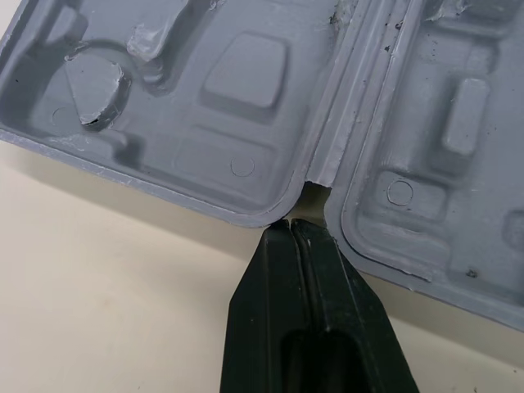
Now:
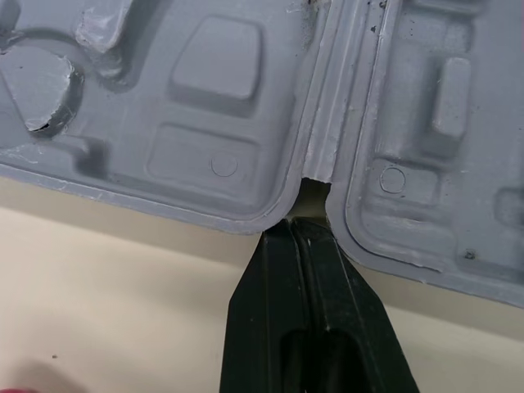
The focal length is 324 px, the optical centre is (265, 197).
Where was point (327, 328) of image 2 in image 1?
on the gripper
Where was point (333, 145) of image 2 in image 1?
moved
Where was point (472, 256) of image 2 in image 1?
moved
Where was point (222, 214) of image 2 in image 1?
moved
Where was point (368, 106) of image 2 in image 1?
moved
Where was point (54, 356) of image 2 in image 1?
hidden
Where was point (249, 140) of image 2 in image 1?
moved
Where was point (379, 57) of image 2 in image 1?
moved
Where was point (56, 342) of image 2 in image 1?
hidden
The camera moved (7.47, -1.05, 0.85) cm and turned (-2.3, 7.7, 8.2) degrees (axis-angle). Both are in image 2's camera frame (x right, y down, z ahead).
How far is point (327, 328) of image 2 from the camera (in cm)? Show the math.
In image 1: it moves with the camera, so can't triangulate
Depth ≈ 5.6 cm
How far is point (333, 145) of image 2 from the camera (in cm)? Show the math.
In image 1: it moved, so can't triangulate
Depth ≈ 8.5 cm
